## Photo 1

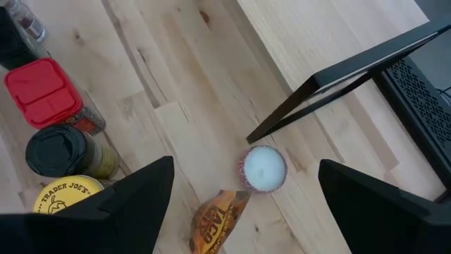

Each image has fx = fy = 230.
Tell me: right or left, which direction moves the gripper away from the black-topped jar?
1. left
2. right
2
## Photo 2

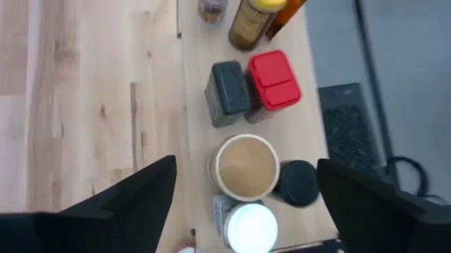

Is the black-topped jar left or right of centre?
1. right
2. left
1
